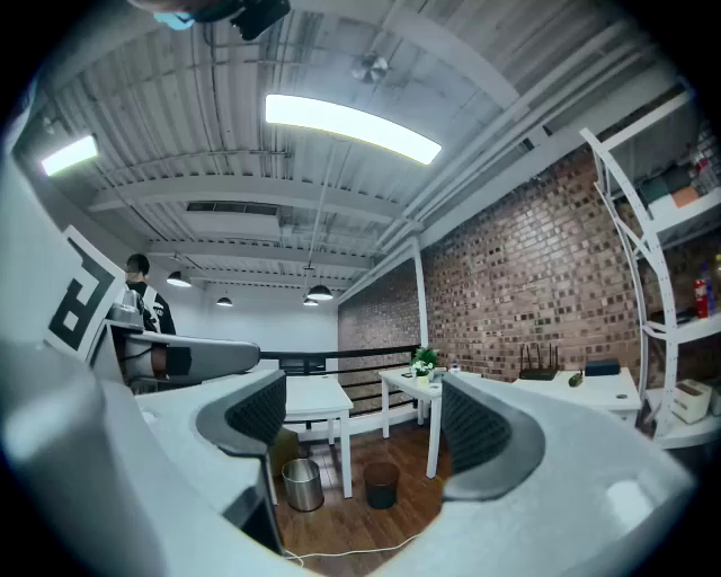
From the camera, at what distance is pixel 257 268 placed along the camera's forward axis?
12.505ft

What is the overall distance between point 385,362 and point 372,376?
1.746ft

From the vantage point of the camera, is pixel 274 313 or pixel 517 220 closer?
pixel 517 220

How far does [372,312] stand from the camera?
371.4 cm

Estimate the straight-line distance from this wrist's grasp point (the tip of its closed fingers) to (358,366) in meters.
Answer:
4.438

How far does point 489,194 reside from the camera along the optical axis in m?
1.370

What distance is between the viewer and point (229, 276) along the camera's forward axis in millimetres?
3693

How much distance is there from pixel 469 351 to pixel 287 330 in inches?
200.96

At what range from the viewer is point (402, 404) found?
6.546 ft

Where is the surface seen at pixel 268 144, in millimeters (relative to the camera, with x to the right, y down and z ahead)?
(-907, -1398, 1220)

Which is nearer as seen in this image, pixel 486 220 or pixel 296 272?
pixel 486 220

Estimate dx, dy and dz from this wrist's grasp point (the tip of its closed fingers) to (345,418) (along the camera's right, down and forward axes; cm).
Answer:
(-8.9, 62.7, 67.8)

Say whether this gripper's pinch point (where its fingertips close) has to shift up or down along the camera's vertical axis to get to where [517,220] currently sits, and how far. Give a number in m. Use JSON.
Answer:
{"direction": "up", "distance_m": 0.675}

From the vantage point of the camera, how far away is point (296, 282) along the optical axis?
4.407 m

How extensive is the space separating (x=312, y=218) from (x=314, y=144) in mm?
1143

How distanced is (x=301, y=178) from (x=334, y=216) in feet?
2.598

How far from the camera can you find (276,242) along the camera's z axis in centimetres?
284.8

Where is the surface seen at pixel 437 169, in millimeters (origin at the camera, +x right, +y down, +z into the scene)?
(831, -1357, 1597)

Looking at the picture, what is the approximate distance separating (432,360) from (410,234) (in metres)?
1.816

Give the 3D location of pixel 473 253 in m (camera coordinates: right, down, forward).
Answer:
(1.155, -0.395, 1.595)

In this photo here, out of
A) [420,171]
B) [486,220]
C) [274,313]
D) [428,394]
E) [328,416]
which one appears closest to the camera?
[328,416]

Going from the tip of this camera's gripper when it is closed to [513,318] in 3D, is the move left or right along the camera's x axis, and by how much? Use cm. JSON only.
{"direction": "right", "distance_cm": 129.3}

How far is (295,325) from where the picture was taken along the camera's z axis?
5.317 meters

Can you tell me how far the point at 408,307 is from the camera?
2576mm

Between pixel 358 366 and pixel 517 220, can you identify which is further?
pixel 358 366

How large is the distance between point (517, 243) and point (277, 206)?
8.680 ft

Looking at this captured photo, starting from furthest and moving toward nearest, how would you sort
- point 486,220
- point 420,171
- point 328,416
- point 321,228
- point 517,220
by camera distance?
point 321,228
point 420,171
point 486,220
point 517,220
point 328,416
